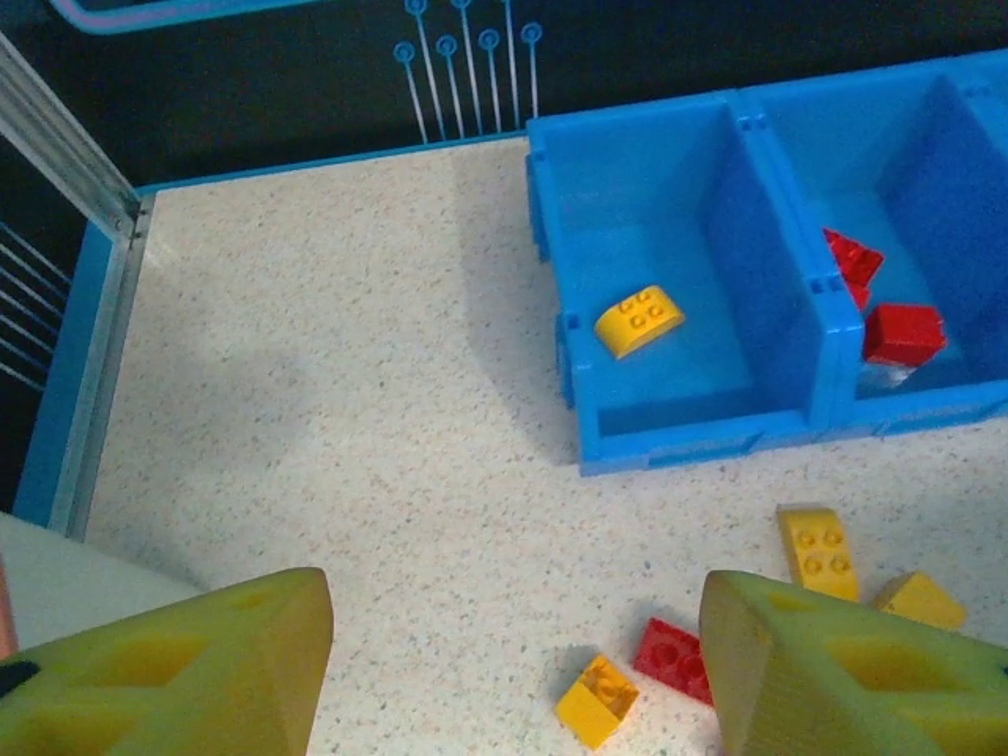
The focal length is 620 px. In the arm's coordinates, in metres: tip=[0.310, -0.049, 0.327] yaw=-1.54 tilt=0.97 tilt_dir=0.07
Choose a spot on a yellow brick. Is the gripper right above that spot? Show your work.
Yellow brick: at (596, 701)
Going straight down, the gripper lands at: (541, 683)
Gap right in the picture ≈ 0.031 m
Gap up in the picture ≈ -0.010 m
Picture right, in the arm's axes = (cos(yaw), sin(yaw)) = (cos(-1.54), sin(-1.54)) = (0.031, -1.000)
Picture up, in the arm's axes = (-sin(yaw), cos(yaw)) = (1.000, 0.031)
Move = gap right × picture right + gap up × picture up = 0.031 × (0.031, -1.000) + (-0.010) × (1.000, 0.031) = (-0.009, -0.031) m
Target = tip + move = (0.310, -0.049) + (-0.009, -0.031) = (0.301, -0.080) m
Distance to move = √((-0.009)² + (-0.031)²) = 0.032 m
Lined up (within 0.02 m)? 0.032 ≥ 0.02, so no
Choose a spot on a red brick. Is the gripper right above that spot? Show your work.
Red brick: at (678, 659)
Going straight down, the gripper lands at: (541, 683)
Gap right in the picture ≈ 0.079 m
Gap up in the picture ≈ 0.013 m
Picture right, in the arm's axes = (cos(yaw), sin(yaw)) = (cos(-1.54), sin(-1.54)) = (0.031, -1.000)
Picture up, in the arm's axes = (-sin(yaw), cos(yaw)) = (1.000, 0.031)
Move = gap right × picture right + gap up × picture up = 0.079 × (0.031, -1.000) + 0.013 × (1.000, 0.031) = (0.015, -0.079) m
Target = tip + move = (0.310, -0.049) + (0.015, -0.079) = (0.325, -0.128) m
Distance to move = √(0.015² + (-0.079)²) = 0.080 m
Lined up (within 0.02 m)? 0.080 ≥ 0.02, so no
